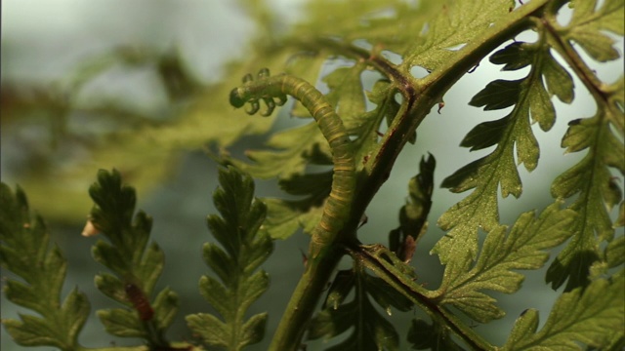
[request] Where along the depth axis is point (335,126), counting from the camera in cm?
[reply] 9.4 centimetres
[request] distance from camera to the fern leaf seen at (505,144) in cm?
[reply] 9.4 centimetres
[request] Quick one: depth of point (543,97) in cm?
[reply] 9.3 centimetres
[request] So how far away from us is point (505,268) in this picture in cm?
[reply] 9.1 centimetres
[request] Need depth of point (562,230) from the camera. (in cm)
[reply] 8.9 centimetres
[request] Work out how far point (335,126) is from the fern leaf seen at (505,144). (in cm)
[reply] 1.5 centimetres
